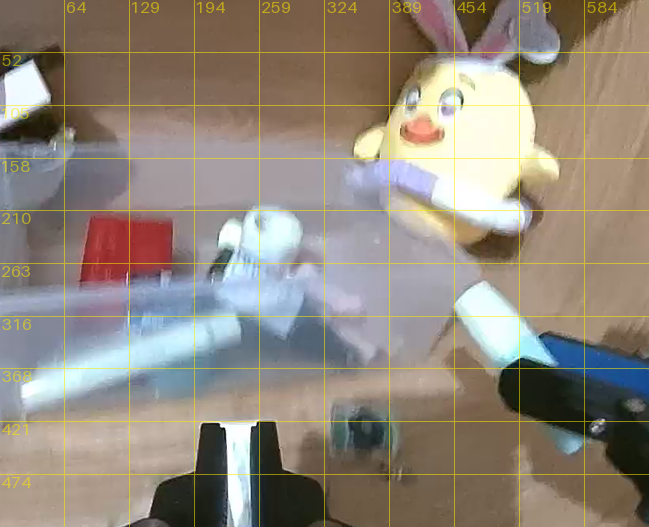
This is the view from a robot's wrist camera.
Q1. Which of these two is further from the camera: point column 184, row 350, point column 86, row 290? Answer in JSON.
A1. {"answer": "point column 184, row 350"}

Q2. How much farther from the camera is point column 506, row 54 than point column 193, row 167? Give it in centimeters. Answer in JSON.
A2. {"answer_cm": 9.3}

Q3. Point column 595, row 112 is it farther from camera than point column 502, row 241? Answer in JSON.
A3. {"answer": false}

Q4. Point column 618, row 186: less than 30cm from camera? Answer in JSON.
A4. {"answer": false}

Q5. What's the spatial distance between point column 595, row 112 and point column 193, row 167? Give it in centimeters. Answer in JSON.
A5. {"answer_cm": 35.8}

